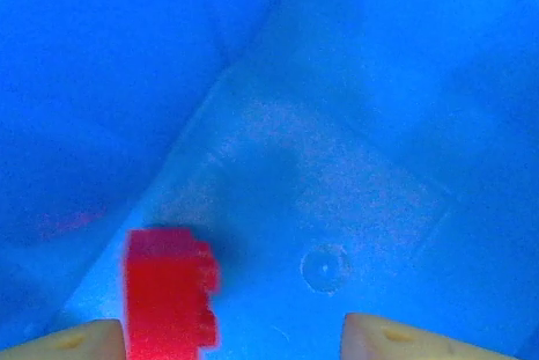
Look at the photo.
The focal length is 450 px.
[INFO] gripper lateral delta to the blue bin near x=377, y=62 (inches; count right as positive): 1.9
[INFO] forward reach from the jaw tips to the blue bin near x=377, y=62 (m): 0.077
